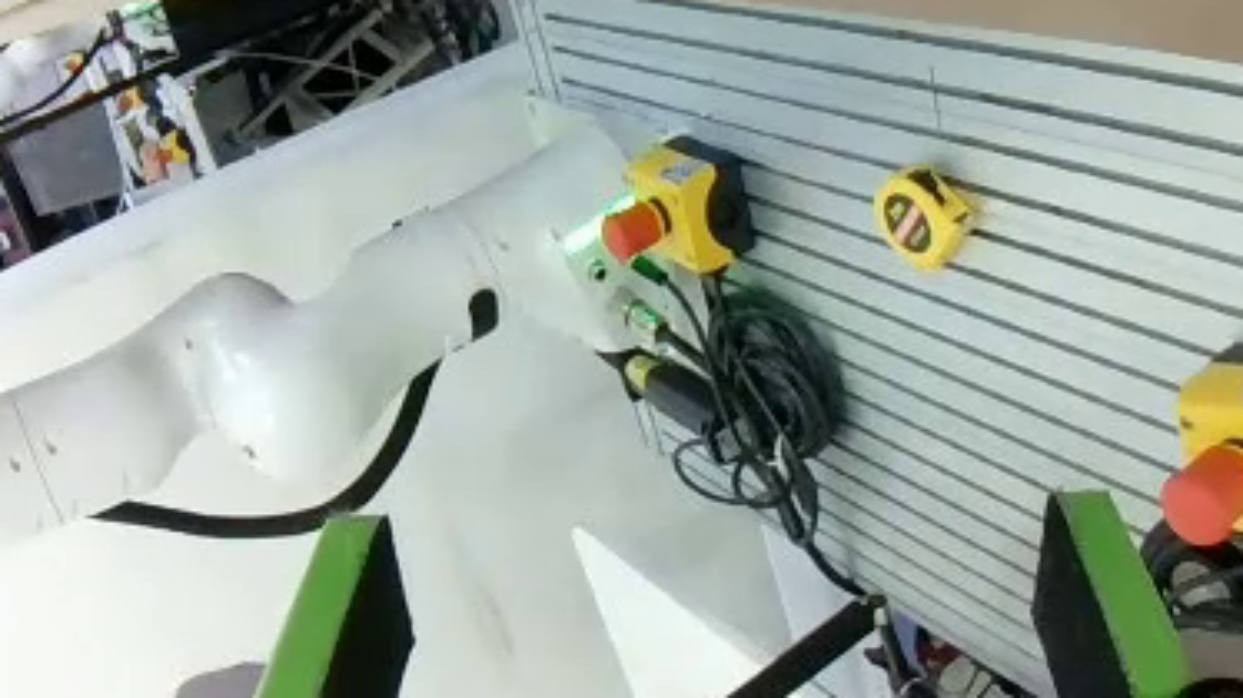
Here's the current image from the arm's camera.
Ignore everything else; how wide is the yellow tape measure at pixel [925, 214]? Maybe 5.9 cm.
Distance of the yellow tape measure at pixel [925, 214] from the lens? I'd say 70.8 cm.
